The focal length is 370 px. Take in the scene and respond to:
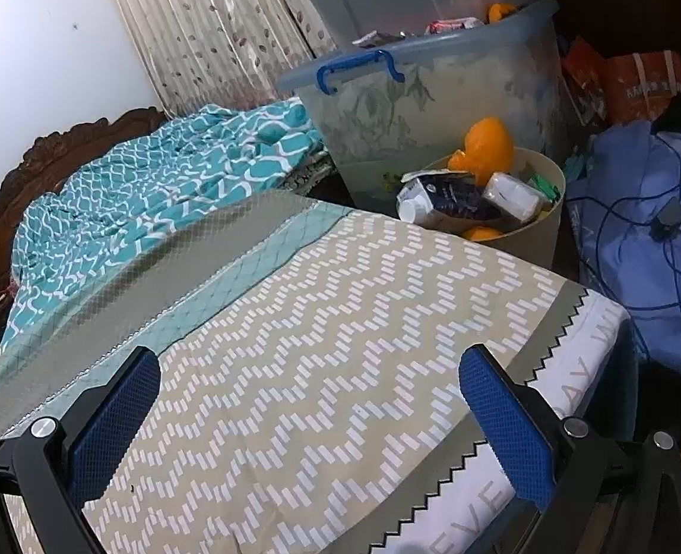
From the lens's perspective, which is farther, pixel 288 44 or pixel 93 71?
pixel 93 71

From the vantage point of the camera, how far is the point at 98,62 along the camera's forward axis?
1739 mm

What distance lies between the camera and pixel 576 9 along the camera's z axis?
690mm

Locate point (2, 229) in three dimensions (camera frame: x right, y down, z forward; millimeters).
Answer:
(-2015, -247, 1470)

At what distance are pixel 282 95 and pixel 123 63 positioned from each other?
139.2 cm

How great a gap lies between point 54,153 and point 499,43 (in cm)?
243.3

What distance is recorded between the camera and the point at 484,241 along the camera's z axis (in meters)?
0.330

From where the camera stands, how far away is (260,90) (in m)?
1.580

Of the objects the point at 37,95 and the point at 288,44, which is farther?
the point at 37,95

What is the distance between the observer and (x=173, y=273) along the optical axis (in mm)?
508

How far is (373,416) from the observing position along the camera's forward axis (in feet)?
0.705

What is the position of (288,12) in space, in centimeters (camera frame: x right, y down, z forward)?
(-18.0, -102.2, 113.6)

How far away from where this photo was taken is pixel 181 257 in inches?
21.55

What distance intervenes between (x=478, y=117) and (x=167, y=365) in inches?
18.91

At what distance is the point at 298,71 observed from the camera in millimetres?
554

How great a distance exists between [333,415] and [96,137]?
246.1 centimetres

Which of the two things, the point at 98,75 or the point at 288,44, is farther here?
the point at 98,75

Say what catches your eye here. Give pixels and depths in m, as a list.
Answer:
- bin [544,227]: 0.335 m
